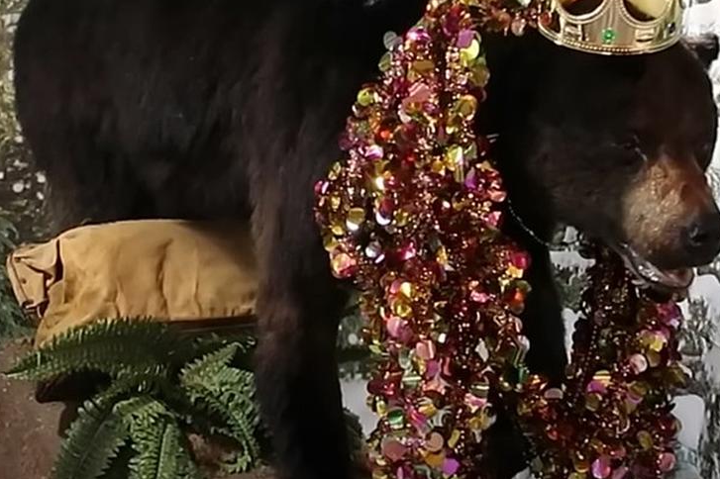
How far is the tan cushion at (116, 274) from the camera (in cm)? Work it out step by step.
Endpoints: (12, 291), (254, 258)
Actual span ≈ 34.5 cm
Apparent span = √((254 - 12)² + (291 - 258)²) = 244 px
Focal length ≈ 1300 px
Distance from the camera = focal length × actual span / apparent span = 1300 × 34.5 / 244 = 183.8 cm
